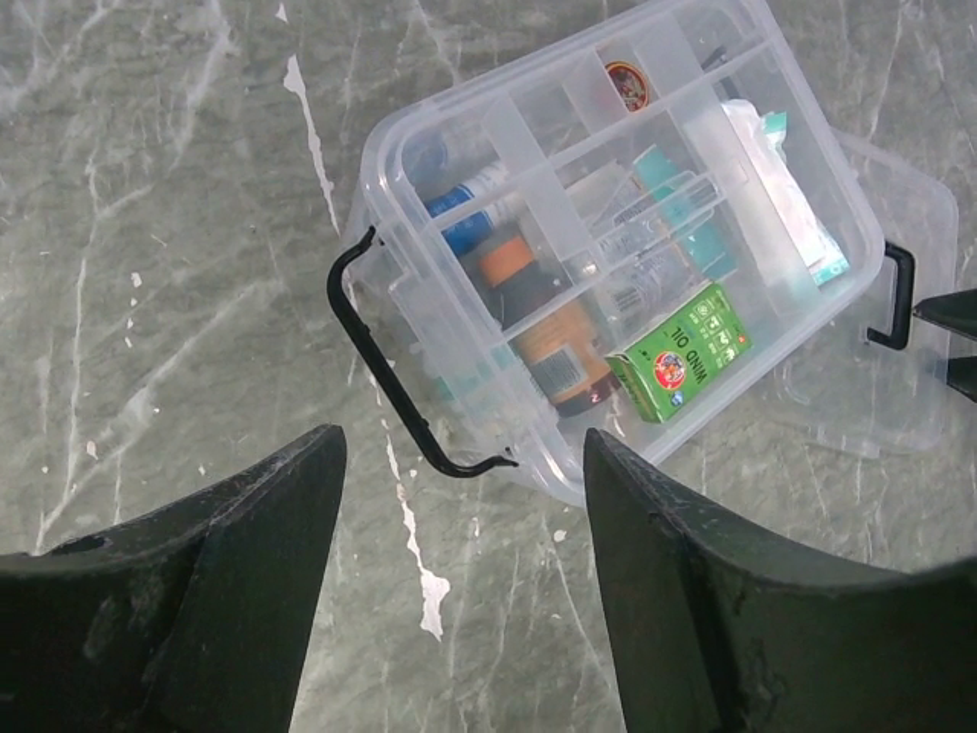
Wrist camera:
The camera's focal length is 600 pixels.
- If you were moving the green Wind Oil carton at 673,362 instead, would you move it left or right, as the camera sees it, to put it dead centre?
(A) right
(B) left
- B
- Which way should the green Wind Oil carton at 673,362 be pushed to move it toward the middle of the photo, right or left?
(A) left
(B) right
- A
